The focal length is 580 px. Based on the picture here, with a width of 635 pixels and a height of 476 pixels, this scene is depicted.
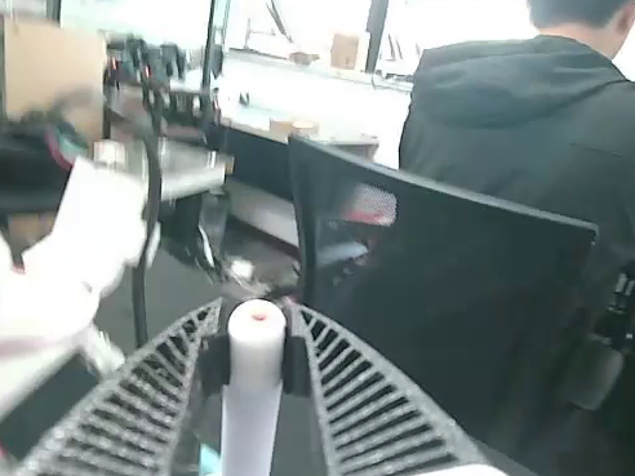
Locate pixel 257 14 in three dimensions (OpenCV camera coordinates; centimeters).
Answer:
(-28.3, -105.2, 271.0)

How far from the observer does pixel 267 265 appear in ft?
7.346

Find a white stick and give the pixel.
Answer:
(253,399)

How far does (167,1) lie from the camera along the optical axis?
293.6 centimetres

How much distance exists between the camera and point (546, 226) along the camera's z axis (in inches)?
25.98

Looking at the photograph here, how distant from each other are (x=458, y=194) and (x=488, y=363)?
0.225 m

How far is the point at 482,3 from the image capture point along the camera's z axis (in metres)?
2.136

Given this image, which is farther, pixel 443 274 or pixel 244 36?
pixel 244 36

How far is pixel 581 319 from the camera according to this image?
2.501 feet

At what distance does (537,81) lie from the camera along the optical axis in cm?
76.3

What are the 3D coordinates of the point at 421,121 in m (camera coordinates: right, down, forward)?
(0.154, -0.173, 0.870)

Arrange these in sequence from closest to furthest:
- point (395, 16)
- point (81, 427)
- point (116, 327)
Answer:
point (81, 427), point (116, 327), point (395, 16)

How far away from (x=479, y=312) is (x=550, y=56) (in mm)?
345

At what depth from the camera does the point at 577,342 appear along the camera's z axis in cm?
77.8

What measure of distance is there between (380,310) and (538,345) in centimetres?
20.0

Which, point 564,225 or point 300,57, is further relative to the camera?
point 300,57

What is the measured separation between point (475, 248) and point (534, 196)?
119mm

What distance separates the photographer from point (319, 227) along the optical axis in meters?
0.829
